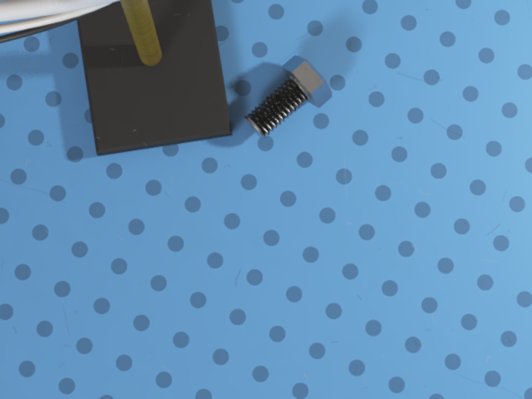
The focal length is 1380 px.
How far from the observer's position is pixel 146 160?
88.9 cm

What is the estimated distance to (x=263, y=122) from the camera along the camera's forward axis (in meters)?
0.87

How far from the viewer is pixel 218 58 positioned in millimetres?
882

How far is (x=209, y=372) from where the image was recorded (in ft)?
2.88

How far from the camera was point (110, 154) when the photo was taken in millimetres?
886

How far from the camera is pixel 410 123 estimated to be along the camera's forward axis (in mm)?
895

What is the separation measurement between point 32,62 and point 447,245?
29.2 centimetres

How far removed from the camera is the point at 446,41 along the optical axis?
90.1 centimetres

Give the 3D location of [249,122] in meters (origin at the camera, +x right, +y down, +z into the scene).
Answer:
(-0.010, -0.048, 0.872)

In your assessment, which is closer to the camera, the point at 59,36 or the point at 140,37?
the point at 140,37

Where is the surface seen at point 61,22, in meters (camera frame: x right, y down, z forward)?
(-0.112, -0.097, 0.758)

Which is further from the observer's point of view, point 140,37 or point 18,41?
point 18,41

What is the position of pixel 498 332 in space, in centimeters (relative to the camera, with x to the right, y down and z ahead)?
(14.8, 8.5, 88.2)

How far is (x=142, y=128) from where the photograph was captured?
0.88 meters

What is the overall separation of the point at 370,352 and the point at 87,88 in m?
0.25

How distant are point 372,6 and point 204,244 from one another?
0.19 metres

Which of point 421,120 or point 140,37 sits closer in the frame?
point 140,37

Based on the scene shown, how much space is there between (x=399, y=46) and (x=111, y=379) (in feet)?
0.93

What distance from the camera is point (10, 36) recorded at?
2.540ft

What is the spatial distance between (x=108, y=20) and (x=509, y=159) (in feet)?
0.90

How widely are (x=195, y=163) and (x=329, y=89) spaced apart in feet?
0.32
